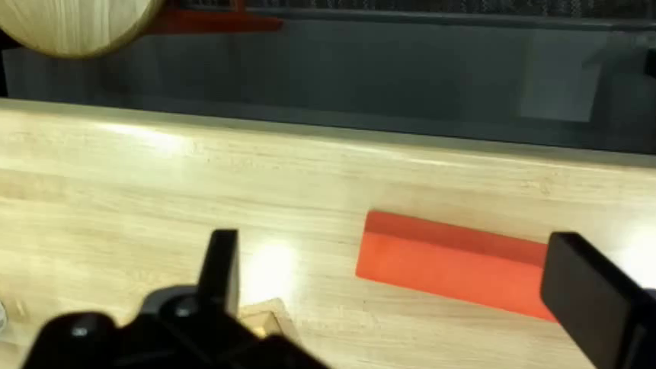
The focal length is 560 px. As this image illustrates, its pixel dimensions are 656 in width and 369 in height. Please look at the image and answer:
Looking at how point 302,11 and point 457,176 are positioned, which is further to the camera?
point 302,11

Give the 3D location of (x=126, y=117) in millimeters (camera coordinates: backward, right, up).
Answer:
(-436, -161, 53)

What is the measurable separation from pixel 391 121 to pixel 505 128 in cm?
27.3

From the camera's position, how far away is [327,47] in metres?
1.420

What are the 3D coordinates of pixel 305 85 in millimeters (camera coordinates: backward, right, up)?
(-1463, -61, 259)

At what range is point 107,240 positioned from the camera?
47.3 centimetres

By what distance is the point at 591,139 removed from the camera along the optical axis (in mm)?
1343

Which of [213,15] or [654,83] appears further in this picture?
[654,83]

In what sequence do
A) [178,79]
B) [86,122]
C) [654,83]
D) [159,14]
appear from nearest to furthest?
[86,122] < [159,14] < [654,83] < [178,79]

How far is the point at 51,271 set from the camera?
50.0 cm

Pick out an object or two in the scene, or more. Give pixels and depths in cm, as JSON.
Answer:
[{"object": "long red block", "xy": [449, 268], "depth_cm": 36.9}]

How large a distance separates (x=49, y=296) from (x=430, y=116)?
3.518 feet

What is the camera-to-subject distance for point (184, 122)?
43.1 cm

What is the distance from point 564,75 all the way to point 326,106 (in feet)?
1.852

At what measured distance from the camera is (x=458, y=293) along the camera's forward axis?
37.5cm

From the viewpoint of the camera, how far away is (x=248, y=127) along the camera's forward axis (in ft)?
1.383

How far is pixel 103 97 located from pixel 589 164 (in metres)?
1.526

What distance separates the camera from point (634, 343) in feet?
0.384
